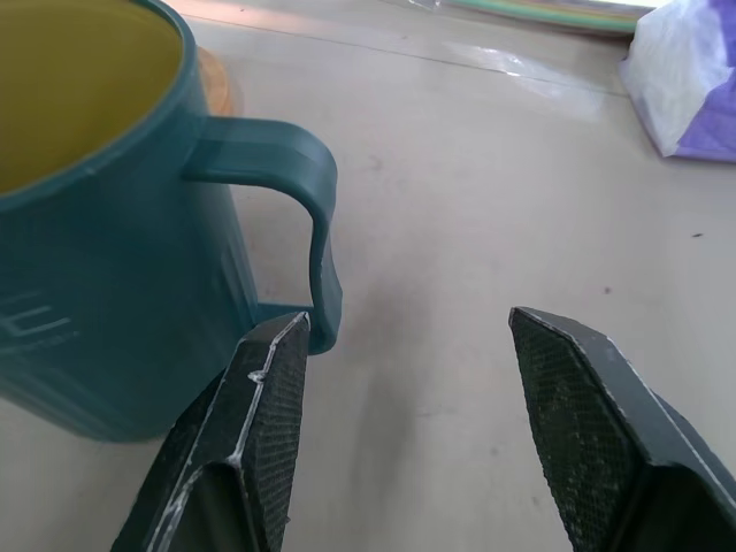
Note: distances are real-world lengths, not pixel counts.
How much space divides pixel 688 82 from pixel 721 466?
0.212 metres

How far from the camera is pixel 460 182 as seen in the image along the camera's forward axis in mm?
198

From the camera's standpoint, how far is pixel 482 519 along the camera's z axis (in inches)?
4.52

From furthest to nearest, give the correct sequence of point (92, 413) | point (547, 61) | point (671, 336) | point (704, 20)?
1. point (547, 61)
2. point (704, 20)
3. point (671, 336)
4. point (92, 413)

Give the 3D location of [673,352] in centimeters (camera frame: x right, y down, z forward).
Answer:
(10.3, 2.5, 14.9)

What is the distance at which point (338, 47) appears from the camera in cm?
26.9

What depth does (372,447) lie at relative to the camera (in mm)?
125

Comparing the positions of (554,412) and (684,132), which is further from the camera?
(684,132)

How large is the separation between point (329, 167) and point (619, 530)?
0.085 meters

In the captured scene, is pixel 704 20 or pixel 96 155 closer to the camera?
pixel 96 155

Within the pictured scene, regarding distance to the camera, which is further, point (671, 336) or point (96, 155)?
point (671, 336)

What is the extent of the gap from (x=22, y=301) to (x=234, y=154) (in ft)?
0.142

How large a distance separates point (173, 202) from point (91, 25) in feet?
0.177

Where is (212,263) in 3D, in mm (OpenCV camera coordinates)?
(-33, -3, 101)

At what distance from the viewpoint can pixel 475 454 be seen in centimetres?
12.5

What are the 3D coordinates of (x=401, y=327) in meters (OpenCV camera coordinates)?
(0.013, 0.017, 0.149)

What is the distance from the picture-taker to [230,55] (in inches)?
9.96

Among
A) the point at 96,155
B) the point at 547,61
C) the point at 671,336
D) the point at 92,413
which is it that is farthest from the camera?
the point at 547,61

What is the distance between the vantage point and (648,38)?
0.235m

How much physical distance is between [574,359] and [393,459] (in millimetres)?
68

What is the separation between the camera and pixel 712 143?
210mm

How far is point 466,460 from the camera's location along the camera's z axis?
12.4cm

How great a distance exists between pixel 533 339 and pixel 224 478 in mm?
63
